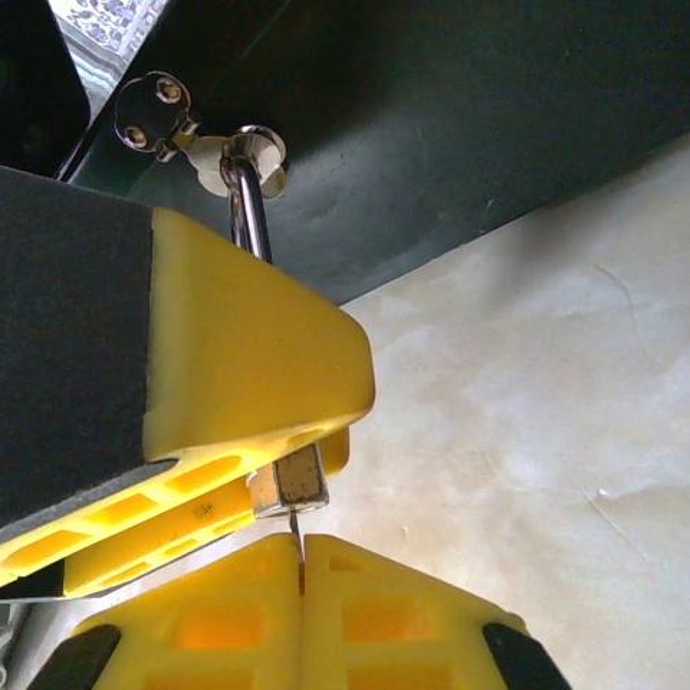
With only the camera's flash as light, would the latch at (249, 151) receive less flash light than the padlock at (292, 482)?
=> yes
Would a depth camera at this viewpoint give the padlock at (292, 482) a greater depth reading than the latch at (249, 151)?
=> no
